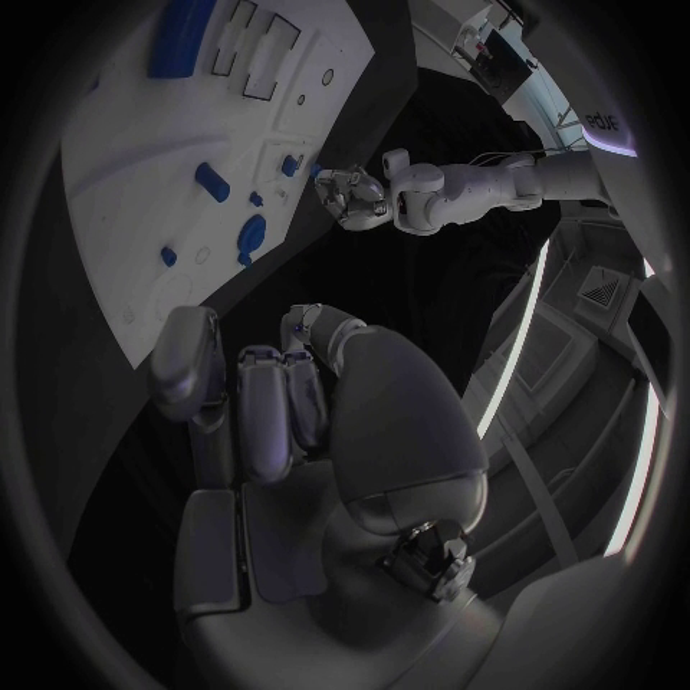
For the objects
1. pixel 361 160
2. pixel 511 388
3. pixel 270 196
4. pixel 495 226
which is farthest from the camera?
pixel 511 388

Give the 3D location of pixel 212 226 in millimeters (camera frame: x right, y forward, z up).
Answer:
(-159, 193, 118)

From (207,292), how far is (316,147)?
278mm

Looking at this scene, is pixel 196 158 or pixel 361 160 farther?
pixel 361 160

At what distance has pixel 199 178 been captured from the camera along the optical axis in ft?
0.391

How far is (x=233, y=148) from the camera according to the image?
0.146m

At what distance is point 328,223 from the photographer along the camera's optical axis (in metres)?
0.682

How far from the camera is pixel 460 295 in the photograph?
88.1 centimetres

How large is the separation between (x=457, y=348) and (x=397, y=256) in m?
0.522

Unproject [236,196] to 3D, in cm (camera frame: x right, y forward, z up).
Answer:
(-13.5, 20.4, 15.5)

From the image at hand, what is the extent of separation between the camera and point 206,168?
0.119 m

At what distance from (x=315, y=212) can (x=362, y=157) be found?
9.11 inches

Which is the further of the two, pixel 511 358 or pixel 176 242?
pixel 511 358

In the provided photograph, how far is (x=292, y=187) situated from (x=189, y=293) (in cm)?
23.6

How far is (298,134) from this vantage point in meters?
0.209

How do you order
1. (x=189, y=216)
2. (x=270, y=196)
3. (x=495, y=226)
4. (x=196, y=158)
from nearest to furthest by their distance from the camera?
(x=196, y=158) → (x=189, y=216) → (x=270, y=196) → (x=495, y=226)

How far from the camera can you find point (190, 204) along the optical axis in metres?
0.134

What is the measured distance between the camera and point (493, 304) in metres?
1.010

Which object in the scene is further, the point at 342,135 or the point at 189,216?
the point at 342,135

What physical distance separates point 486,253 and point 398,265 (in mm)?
593

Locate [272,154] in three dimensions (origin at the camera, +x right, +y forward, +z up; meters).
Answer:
(-0.088, 0.197, 0.199)

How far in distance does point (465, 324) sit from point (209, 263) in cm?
111.3

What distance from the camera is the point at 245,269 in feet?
1.171
